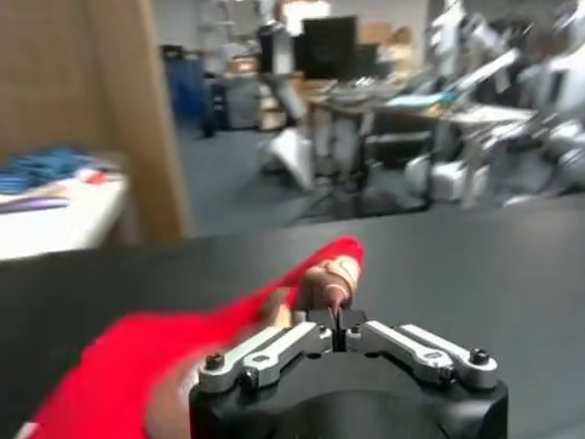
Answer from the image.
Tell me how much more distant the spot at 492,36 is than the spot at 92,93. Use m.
1.21 m

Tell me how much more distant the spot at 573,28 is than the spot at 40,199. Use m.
0.86 m

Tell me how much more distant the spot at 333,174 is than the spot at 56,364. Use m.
2.06 m

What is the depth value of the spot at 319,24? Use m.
2.10 m

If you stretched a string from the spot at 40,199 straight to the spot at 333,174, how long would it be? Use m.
1.82 m

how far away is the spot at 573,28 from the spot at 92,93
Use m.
1.94 m

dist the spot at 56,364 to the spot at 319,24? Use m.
2.11 m

